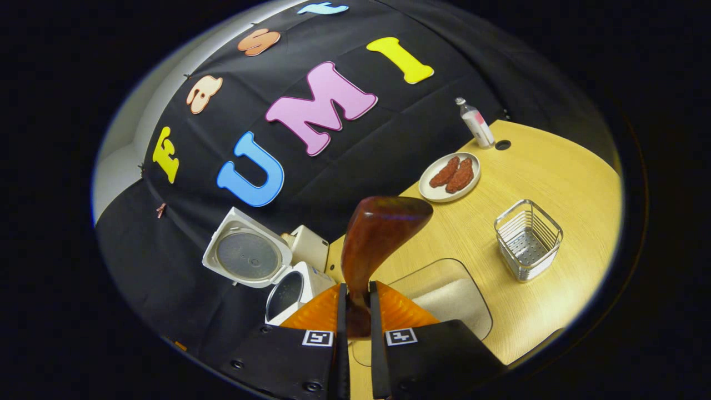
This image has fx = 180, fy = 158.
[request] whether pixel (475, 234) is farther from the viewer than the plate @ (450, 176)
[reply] no
